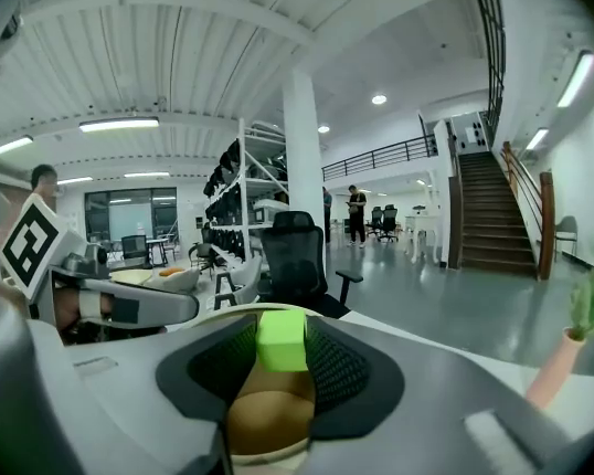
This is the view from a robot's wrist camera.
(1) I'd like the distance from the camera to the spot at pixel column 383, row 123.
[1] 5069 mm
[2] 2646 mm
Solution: [1] 5069 mm
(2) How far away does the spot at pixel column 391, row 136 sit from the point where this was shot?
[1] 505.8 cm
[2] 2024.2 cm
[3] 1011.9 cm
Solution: [1] 505.8 cm
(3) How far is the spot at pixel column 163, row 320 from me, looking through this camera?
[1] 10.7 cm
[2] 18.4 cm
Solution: [1] 10.7 cm
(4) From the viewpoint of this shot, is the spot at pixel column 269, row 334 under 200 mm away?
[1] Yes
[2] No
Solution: [1] Yes
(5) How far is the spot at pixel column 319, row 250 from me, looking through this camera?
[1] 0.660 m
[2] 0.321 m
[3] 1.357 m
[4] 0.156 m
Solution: [3] 1.357 m
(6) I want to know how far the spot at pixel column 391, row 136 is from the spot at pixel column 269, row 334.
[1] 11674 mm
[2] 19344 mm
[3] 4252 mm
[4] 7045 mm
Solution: [4] 7045 mm
